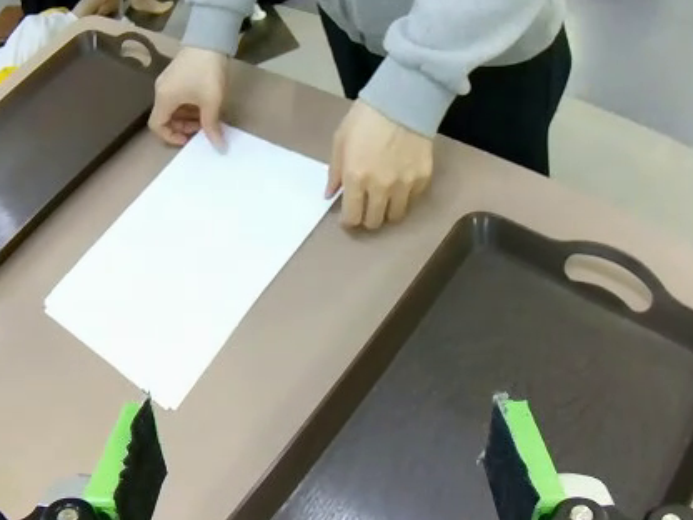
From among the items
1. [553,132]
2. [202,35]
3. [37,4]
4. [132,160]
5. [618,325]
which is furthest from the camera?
[37,4]

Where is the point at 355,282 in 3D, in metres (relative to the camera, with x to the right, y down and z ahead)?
(0.009, 0.021, 0.552)

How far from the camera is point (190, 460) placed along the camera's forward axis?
0.482 metres

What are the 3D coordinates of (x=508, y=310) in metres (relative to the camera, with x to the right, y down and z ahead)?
(0.140, 0.044, 0.504)

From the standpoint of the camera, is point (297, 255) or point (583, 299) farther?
point (297, 255)

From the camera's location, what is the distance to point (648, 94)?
1794 millimetres

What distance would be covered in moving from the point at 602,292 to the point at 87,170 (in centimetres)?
58.7

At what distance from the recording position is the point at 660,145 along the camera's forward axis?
1671mm

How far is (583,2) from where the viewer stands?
6.923ft

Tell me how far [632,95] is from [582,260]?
158.6cm

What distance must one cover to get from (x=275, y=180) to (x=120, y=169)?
0.684 feet

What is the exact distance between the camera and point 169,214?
638mm

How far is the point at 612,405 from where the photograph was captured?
441 mm

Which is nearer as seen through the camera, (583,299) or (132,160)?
(583,299)

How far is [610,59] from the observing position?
1.913 m

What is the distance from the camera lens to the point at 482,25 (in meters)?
0.480

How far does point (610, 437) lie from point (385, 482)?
18.0 cm
